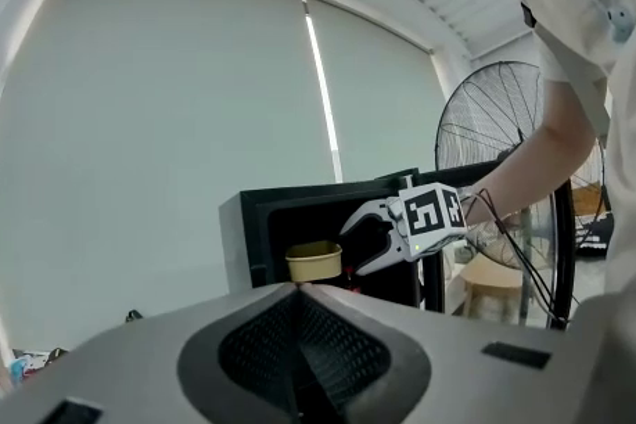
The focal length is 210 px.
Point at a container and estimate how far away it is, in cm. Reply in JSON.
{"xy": [315, 262], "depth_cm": 37.1}
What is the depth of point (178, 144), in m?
0.805
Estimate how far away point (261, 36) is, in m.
1.038
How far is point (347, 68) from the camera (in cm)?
126.7
